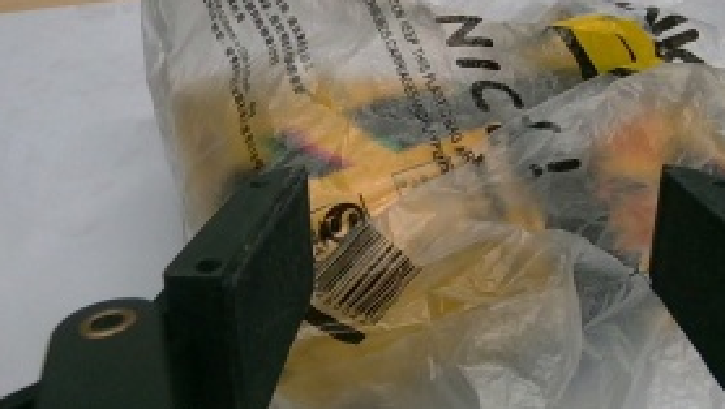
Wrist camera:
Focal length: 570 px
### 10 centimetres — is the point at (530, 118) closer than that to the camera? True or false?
False.

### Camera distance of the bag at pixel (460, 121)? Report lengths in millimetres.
165 millimetres from the camera.

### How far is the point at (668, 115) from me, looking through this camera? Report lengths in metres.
Roughly 0.160 metres.

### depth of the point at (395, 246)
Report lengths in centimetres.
It's 14.4 centimetres away.

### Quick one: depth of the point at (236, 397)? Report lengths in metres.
Approximately 0.073 metres.

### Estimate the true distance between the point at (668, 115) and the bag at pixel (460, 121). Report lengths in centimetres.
About 6.3 centimetres, straight-line.

